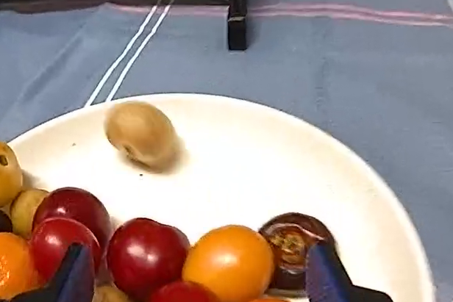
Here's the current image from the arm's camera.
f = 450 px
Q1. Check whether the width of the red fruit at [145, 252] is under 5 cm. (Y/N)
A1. Y

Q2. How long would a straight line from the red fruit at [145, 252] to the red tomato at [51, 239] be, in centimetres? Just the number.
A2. 4.0

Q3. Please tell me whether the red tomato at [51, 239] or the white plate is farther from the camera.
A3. white plate

